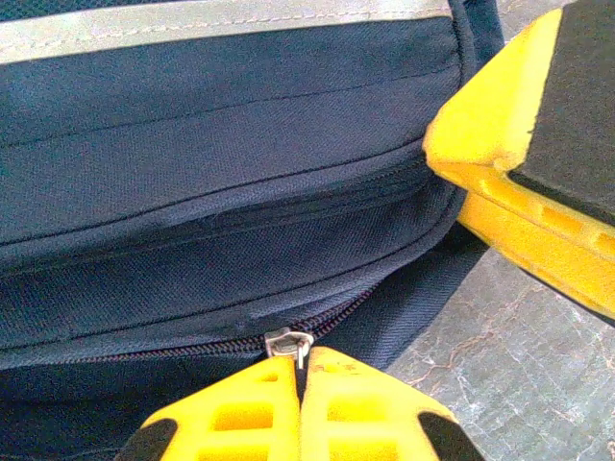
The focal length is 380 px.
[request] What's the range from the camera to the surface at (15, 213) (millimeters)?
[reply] about 92 millimeters
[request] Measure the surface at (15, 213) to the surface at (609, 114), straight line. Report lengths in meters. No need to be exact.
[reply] about 0.13 meters
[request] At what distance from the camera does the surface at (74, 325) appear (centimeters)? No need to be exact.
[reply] about 9 centimeters
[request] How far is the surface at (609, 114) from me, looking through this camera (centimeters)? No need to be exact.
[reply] about 6 centimeters
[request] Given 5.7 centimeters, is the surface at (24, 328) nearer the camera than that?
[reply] nope
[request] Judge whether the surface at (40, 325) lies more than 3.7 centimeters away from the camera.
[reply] yep
